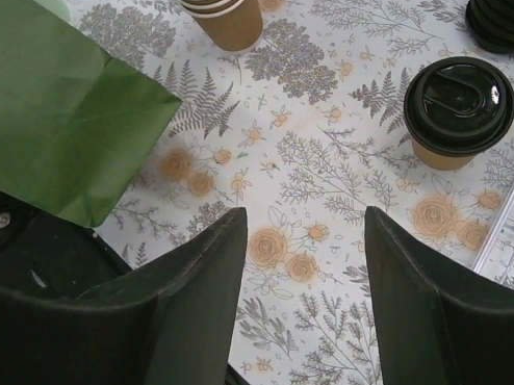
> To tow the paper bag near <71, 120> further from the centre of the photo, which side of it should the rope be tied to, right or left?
left
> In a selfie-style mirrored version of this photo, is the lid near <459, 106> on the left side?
yes
